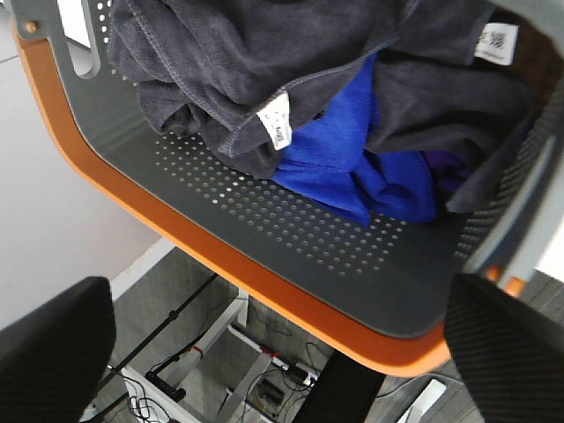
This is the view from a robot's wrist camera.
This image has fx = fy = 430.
The blue cloth near 352,150 is how far from the camera?
(A) 76 mm (B) 160 mm (C) 335 mm (D) 703 mm
Answer:
C
Please find the distance between the grey perforated basket near 291,239 and the gripper's fingertips.
(A) 136 mm (B) 488 mm (C) 258 mm (D) 72 mm
Answer:
C
Is the towel near 221,53 sitting left or right of the fingertips?
(A) right (B) left
Answer:
B
Q: lateral offset of the blue cloth near 352,150 from the end effector's fingertips.
(A) 59 mm to the left (B) 59 mm to the right
Answer:
B
I want to know how far the towel near 221,53 is from the camera.
(A) 606 mm (B) 320 mm (C) 2175 mm (D) 1148 mm
Answer:
B
